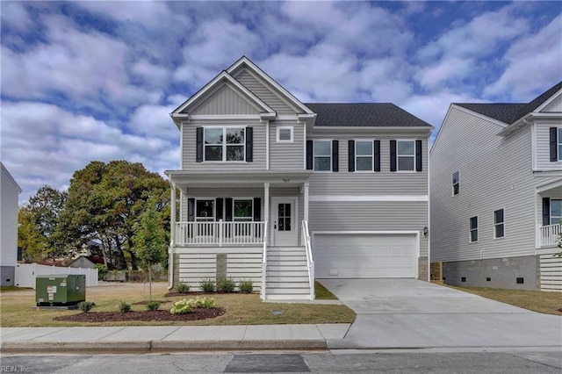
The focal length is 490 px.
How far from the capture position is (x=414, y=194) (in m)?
21.3

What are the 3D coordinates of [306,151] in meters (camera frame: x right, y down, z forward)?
(1.08, -1.53, 21.22)

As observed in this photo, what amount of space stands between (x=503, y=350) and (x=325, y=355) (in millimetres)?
3299

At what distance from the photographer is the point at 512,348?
9.09 meters

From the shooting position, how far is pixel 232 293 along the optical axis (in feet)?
55.8

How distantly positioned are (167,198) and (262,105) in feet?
85.1

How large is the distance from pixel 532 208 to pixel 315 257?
8776 millimetres

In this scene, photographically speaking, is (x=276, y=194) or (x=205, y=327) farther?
(x=276, y=194)

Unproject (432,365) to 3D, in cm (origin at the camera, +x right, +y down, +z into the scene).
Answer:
(235, 277, 764)

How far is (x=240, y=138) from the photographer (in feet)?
65.5

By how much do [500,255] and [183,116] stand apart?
1468cm

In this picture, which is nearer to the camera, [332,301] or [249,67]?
[332,301]

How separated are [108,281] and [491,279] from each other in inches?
1189

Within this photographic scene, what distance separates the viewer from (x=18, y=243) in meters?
43.1

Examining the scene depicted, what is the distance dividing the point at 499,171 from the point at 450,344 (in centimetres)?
1440

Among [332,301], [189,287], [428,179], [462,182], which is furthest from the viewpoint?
[462,182]

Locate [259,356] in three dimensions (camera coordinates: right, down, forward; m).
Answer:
(-0.37, 2.91, 8.47)

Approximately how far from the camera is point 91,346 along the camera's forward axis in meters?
9.12

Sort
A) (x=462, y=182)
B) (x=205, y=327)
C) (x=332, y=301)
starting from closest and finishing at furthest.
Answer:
(x=205, y=327)
(x=332, y=301)
(x=462, y=182)

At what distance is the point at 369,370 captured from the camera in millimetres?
7328

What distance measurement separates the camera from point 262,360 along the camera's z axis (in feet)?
26.5

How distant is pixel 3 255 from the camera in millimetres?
28141

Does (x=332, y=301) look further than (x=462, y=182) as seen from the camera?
No
